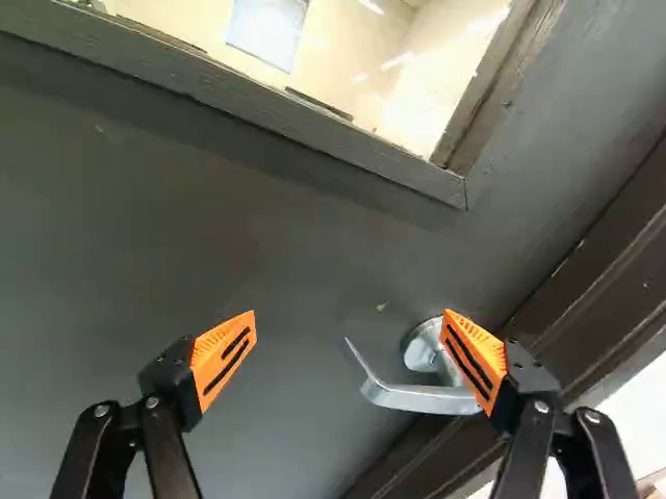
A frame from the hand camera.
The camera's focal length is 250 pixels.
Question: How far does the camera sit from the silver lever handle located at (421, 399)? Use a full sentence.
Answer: Looking through the camera, the silver lever handle located at (421, 399) is about 20.2cm away.

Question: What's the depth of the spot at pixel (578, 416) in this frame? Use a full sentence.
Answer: The spot at pixel (578, 416) appears at a camera distance of 10.0cm.

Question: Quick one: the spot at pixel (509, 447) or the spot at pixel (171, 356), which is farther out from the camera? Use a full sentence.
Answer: As for the spot at pixel (171, 356) and the spot at pixel (509, 447), the farther away is the spot at pixel (171, 356).

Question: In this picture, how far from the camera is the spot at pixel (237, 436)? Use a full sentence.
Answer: The camera is separated from the spot at pixel (237, 436) by 30.3cm.

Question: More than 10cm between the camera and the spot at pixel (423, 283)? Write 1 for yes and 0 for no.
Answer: 1

